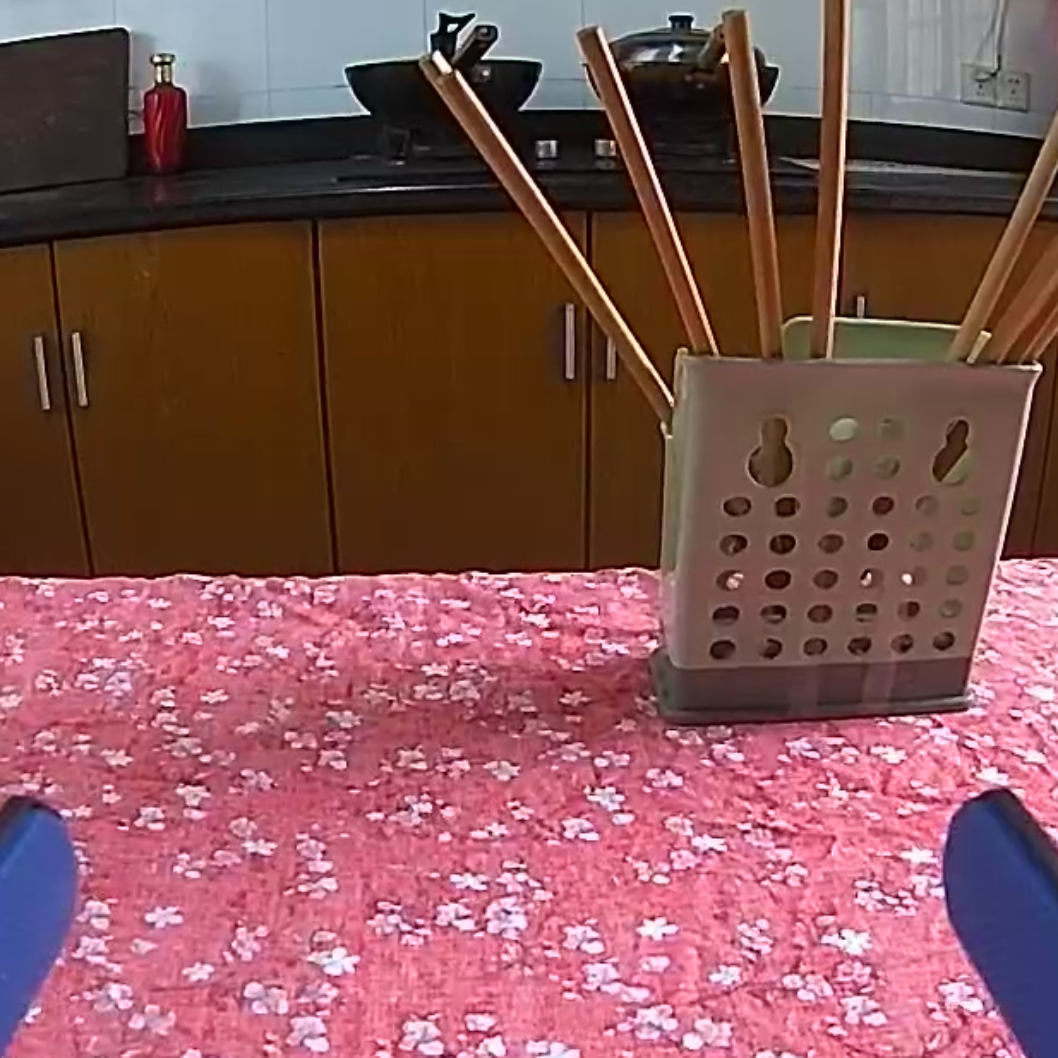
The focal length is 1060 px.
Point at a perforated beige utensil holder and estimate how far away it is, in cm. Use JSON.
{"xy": [837, 506], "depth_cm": 36.1}
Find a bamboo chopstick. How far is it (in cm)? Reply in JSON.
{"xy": [618, 112], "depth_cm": 28.6}
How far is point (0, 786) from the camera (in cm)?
34.1
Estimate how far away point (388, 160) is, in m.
1.616
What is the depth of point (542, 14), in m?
1.815
